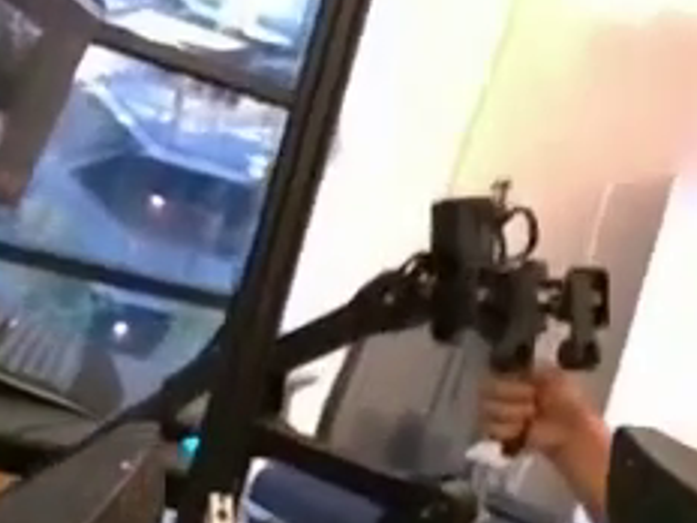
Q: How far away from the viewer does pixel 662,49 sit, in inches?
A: 147 inches
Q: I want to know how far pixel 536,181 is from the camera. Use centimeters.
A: 370 centimeters
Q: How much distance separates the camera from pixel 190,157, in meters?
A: 3.51 meters
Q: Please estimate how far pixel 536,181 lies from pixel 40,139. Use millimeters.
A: 2476 millimeters
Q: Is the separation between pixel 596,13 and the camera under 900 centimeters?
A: Yes
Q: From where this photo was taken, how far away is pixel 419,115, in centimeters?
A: 361 centimeters
